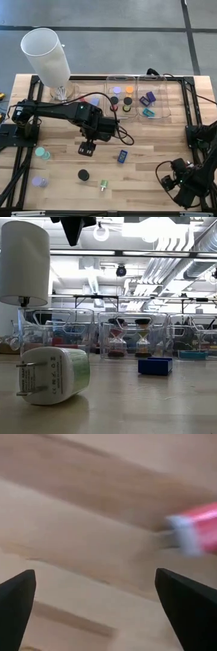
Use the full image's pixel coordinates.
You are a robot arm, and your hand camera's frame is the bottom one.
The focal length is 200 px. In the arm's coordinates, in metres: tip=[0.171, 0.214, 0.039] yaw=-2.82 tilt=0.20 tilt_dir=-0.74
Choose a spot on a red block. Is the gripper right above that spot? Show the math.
Red block: at (210, 527)
Where the gripper would land: (100, 553)
Offset right in the picture: about 0.072 m
Offset up in the picture: about 0.024 m
Picture right, in the arm's axes = (cos(yaw), sin(yaw)) = (cos(-2.82), sin(-2.82)) = (-0.949, -0.316)
Picture up, in the arm's axes = (-sin(yaw), cos(yaw)) = (0.316, -0.949)
Move = offset right * picture right + offset up * picture up = 0.072 * (-0.949, -0.316) + 0.024 * (0.316, -0.949) = (-0.061, -0.046) m
Target = tip + move = (0.171, 0.214) + (-0.061, -0.046) = (0.110, 0.168) m
Length of the move = sqrt((-0.061)^2 + (-0.046)^2) = 0.076 m
Lined up (within 0.02 m)? 0.076 >= 0.02, so no
